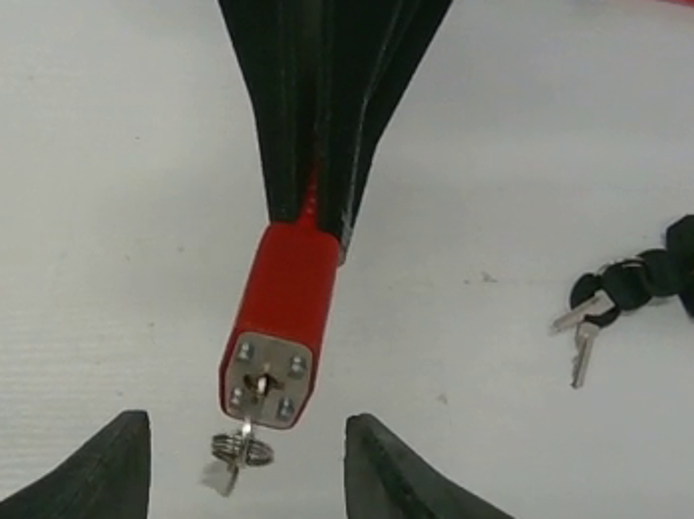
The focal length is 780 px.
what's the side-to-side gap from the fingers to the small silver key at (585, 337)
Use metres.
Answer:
Right 0.145 metres.
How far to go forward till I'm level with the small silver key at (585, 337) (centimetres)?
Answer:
13.3 centimetres.
